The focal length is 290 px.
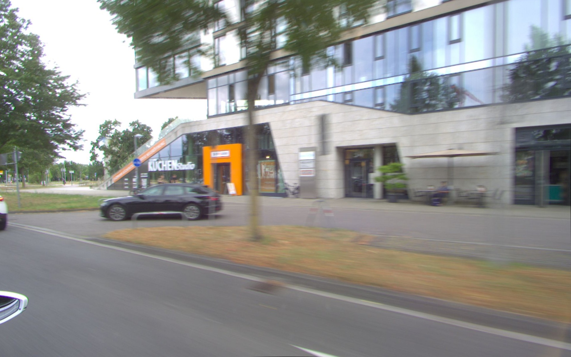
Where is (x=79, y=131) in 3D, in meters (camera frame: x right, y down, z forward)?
(-15.07, -3.68, 21.34)

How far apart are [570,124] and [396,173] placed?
27.5 ft

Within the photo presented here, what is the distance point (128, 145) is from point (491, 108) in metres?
78.3

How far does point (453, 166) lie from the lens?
15.9 metres

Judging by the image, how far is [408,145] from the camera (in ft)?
56.1

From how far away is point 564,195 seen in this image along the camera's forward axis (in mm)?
15079

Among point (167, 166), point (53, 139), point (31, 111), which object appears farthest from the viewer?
point (167, 166)

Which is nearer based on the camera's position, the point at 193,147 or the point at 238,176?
the point at 238,176

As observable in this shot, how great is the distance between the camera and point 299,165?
796 inches

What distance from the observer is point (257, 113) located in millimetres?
6736

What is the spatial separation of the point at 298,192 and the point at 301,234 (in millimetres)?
13063

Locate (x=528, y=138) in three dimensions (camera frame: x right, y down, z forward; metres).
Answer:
(11.92, -2.14, 14.34)

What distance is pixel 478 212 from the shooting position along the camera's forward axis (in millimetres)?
12495

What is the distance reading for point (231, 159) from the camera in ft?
78.6

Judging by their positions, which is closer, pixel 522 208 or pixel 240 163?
pixel 522 208

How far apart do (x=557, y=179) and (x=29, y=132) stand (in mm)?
32277

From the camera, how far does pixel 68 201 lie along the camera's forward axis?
60.3 ft

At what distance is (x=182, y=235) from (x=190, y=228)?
125cm

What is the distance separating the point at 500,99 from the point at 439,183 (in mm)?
12648

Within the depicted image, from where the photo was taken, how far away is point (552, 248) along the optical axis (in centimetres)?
686

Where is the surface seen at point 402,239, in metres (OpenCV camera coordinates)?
(3.18, 1.45, 7.93)

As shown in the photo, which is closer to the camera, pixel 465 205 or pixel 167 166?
pixel 465 205

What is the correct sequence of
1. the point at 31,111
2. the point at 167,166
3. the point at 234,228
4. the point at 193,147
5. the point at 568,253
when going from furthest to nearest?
the point at 193,147 → the point at 167,166 → the point at 31,111 → the point at 234,228 → the point at 568,253
